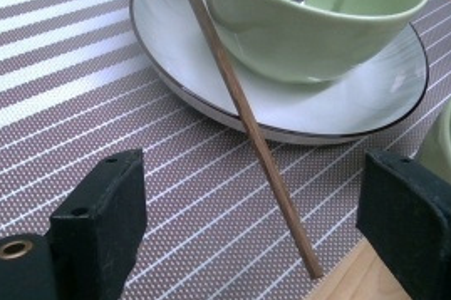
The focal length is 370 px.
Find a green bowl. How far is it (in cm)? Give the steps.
Location: (300, 42)
Edges: (213, 18), (411, 18)
Apparent span = 411 - 213 = 198 px
Physical span ≈ 9.4 cm
Distance = focal length * physical span / apparent span = 370 * 9.4 / 198 = 17.6 cm
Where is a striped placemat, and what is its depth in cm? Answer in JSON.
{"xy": [14, 91], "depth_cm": 19.3}
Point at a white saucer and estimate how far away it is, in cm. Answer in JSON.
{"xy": [329, 113], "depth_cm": 21.2}
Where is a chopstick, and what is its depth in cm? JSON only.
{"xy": [222, 57], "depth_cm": 17.9}
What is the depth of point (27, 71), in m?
0.203
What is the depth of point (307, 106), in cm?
21.3
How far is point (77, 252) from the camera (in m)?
0.069
